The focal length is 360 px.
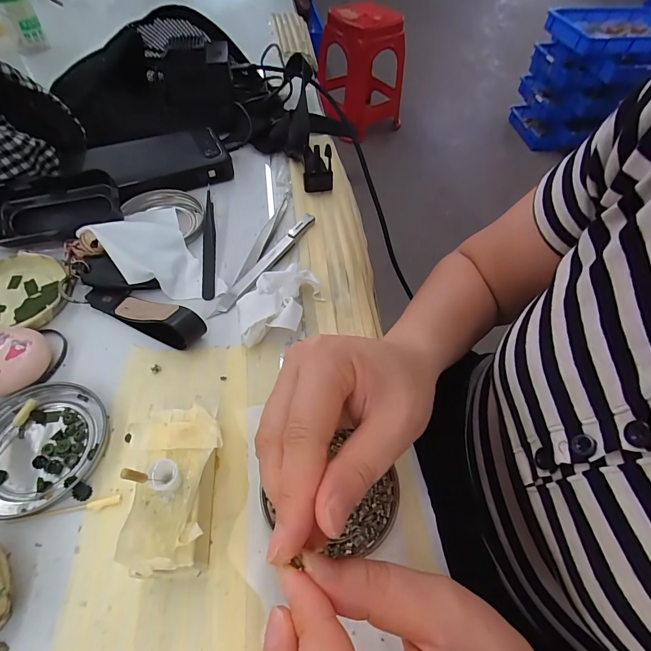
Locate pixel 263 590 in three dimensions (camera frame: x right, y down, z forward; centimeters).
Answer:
(-3.2, 13.8, 18.8)

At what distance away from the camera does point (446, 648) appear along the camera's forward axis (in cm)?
12.3

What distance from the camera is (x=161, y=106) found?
437mm

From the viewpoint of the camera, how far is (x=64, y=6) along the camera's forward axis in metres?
0.71

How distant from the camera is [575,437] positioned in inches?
7.81

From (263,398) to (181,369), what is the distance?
0.06 meters

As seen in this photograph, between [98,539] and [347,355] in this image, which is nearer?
[347,355]

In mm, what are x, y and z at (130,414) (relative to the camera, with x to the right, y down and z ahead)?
(-128, 58, 238)

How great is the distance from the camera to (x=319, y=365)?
0.16m

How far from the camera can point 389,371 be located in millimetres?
174

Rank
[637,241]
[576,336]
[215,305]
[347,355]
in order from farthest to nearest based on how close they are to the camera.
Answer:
[215,305]
[576,336]
[637,241]
[347,355]

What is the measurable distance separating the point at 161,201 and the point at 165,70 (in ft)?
0.62

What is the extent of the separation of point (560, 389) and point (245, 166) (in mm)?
371

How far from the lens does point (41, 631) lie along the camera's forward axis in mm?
177

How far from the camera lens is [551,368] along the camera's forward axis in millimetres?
220

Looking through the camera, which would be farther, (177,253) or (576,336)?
(177,253)

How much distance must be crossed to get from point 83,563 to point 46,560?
1.9 centimetres

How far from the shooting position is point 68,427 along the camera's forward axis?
0.23m

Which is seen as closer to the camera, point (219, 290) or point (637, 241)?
point (637, 241)

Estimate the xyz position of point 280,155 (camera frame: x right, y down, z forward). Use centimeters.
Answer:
(-5.3, -19.7, 42.0)

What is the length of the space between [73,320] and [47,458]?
106 millimetres

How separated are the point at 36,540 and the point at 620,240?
355 mm

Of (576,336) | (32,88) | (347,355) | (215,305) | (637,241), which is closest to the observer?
(347,355)
